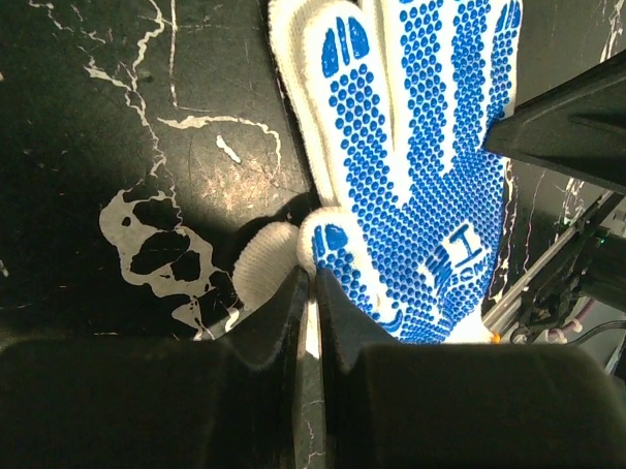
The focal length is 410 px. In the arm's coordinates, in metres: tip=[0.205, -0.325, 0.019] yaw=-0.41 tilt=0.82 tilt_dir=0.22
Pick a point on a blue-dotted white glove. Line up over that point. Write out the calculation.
Blue-dotted white glove: at (398, 82)
Spot straight below the gripper: (299, 268)
Gap right in the image: about 0.031 m
Gap up in the image: about 0.067 m
Image right, in the arm's axes = (cos(yaw), sin(yaw)) = (cos(-0.41), sin(-0.41)) = (0.917, -0.399)
Image up, in the arm's axes = (-sin(yaw), cos(yaw)) = (0.399, 0.917)
Move = gap right * image right + gap up * image up = 0.031 * (0.917, -0.399) + 0.067 * (0.399, 0.917) = (0.055, 0.049) m
Goal = tip + move = (0.205, -0.325) + (0.055, 0.049) = (0.260, -0.276) m
Length of the move = sqrt(0.055^2 + 0.049^2) = 0.074 m
Lined up before the move (within 0.02 m)? 0.074 >= 0.02, so no
